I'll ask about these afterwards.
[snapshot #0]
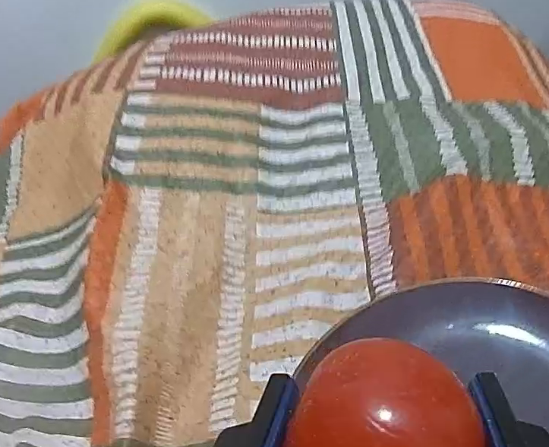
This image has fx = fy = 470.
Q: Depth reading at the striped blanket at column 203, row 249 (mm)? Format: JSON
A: {"estimate_mm": 310}
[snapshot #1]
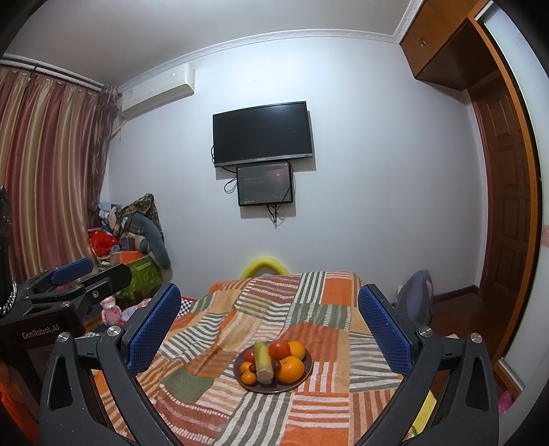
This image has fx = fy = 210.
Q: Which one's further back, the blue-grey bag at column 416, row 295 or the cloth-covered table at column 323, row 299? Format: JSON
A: {"estimate": "blue-grey bag"}
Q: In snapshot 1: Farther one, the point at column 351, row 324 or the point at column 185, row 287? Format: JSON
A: {"estimate": "point at column 185, row 287"}
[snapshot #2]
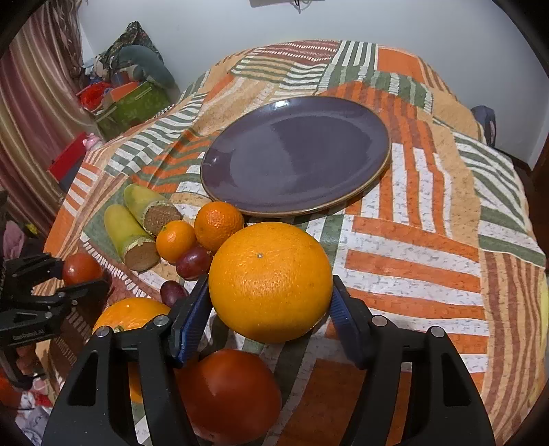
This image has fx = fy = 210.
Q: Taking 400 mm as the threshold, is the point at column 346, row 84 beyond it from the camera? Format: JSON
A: {"estimate": false}
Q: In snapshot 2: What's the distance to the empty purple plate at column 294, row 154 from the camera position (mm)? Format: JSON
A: {"estimate_mm": 196}
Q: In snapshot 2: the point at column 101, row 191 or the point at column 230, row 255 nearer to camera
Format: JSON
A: {"estimate": "point at column 230, row 255"}
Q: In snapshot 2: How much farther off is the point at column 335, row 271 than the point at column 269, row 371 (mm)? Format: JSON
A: {"estimate_mm": 42}
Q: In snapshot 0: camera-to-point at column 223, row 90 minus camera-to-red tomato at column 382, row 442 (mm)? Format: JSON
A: {"estimate_mm": 330}
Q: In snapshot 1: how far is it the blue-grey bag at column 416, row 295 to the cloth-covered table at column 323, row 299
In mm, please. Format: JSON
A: {"estimate_mm": 974}
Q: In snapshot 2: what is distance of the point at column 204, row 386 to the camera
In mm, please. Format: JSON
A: {"estimate_mm": 65}
